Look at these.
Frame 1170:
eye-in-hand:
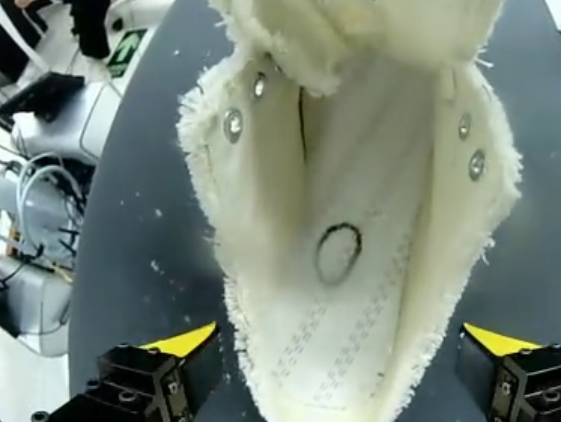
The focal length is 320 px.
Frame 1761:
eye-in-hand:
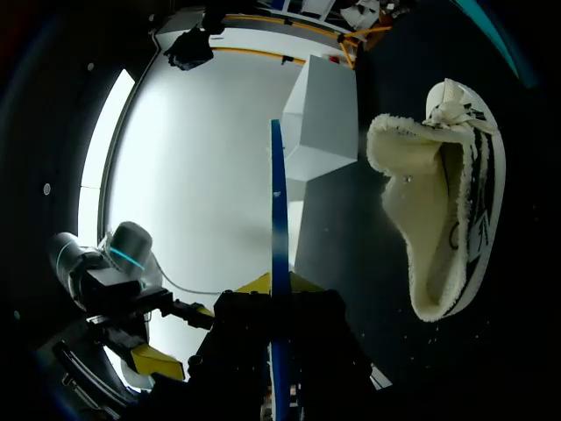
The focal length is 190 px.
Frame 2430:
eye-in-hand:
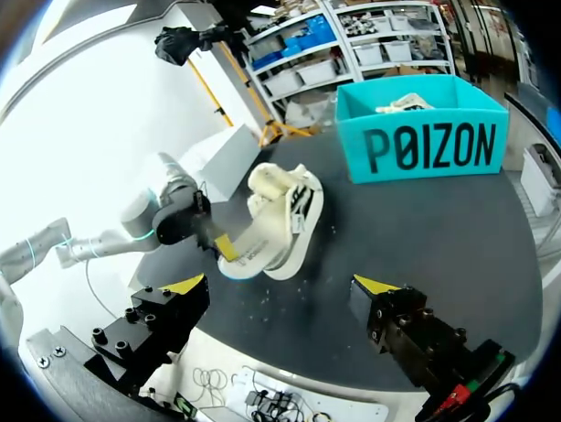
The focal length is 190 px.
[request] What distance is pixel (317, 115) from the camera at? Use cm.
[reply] 226.1cm
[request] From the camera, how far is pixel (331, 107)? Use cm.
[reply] 196.9cm
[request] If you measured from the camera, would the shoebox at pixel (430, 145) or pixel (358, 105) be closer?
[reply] The shoebox at pixel (430, 145)
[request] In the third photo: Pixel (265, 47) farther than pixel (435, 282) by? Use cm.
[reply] 161.5cm
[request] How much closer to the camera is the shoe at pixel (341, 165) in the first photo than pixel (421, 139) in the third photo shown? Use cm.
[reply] 9.9cm
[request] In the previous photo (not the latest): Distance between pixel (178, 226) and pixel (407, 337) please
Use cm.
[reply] 172.2cm
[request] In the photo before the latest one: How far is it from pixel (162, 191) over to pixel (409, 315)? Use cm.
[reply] 182.7cm
